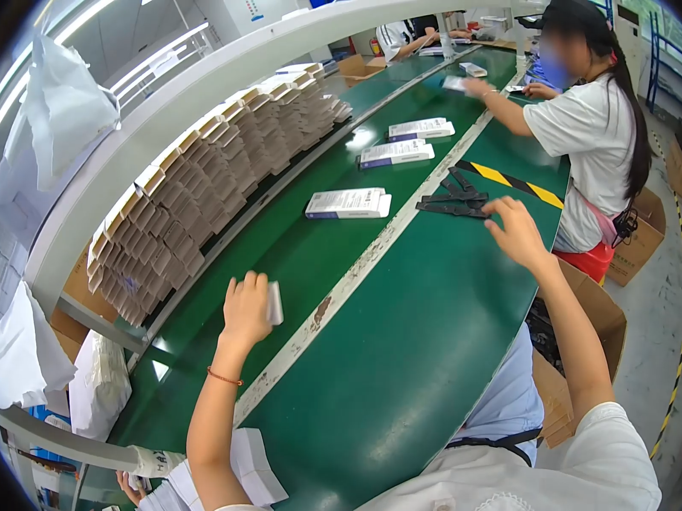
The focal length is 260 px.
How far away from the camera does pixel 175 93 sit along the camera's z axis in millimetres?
187

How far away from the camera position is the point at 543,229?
0.422 metres

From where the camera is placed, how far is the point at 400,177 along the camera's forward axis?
2.171 feet

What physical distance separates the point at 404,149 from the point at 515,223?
0.458m

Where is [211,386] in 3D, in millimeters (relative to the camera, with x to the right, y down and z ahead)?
(-170, 166, 277)

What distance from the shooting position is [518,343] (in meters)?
0.527

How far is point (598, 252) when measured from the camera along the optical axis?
60.9cm

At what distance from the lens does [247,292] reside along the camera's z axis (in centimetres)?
38.3

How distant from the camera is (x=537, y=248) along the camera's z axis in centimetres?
28.4

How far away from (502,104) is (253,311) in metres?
0.762

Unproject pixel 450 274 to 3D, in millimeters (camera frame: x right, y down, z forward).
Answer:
(208, 36, 470)

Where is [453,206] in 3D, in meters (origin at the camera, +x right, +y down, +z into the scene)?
(0.244, -0.107, 0.527)

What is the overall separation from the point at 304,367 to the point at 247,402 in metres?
0.139

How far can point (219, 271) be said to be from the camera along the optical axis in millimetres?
728

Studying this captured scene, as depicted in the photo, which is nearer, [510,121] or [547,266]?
[547,266]

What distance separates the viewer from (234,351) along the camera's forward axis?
0.309 metres

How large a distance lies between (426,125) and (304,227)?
1.621 ft

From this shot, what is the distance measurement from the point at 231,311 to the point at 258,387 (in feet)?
0.641

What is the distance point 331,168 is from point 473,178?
434mm
